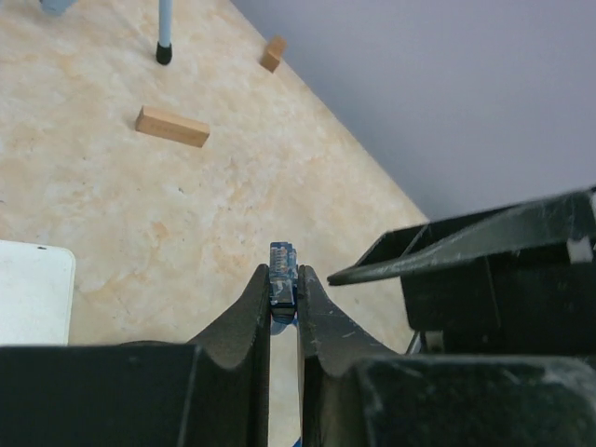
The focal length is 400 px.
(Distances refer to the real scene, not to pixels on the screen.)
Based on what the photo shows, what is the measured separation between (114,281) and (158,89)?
0.841ft

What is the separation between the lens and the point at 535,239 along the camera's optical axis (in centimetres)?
18.2

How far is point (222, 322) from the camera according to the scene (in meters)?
0.091

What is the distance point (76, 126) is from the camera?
0.375m

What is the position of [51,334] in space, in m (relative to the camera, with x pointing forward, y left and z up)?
(0.252, 0.159, -0.072)

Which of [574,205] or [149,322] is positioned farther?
[149,322]

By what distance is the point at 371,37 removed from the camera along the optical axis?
0.673 m

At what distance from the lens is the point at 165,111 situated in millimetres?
421

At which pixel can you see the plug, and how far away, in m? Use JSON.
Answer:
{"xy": [283, 270], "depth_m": 0.132}

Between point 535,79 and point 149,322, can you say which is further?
point 535,79

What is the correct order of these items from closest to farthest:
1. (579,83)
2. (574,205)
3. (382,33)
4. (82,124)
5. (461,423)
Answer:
1. (461,423)
2. (574,205)
3. (82,124)
4. (579,83)
5. (382,33)

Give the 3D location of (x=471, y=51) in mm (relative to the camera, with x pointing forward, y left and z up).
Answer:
(615, -263, 261)

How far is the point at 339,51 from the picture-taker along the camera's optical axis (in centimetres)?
70.7

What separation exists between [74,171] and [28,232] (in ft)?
0.240

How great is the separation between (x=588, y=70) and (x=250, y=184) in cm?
49.1

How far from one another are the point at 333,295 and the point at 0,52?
415 mm

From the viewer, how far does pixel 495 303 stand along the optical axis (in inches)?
8.10

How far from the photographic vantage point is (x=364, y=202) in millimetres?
605
